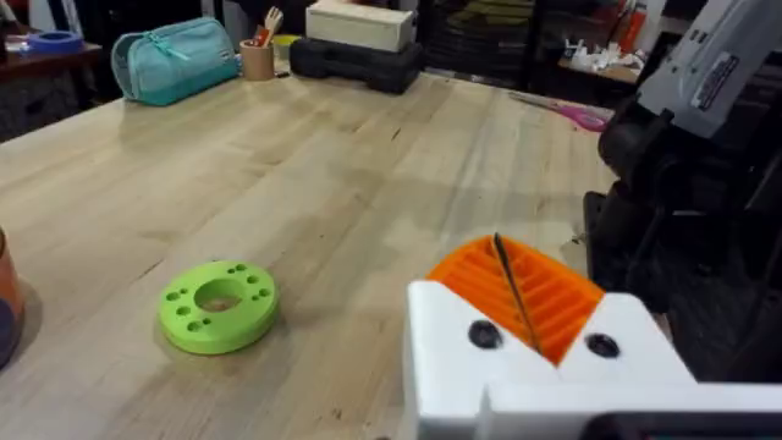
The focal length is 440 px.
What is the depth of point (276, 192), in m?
0.513
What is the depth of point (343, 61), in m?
0.840
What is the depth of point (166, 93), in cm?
67.1
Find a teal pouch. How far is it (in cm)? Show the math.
Position in the image: (171, 55)
Edges: (167, 25), (190, 94)
Size in pixels = √((190 − 167)² + (94 − 25)²) = 73 px
Physical size ≈ 10.8 cm
Depth = focal length × physical size / size in pixels = 440 × 10.8 / 73 = 65.1 cm
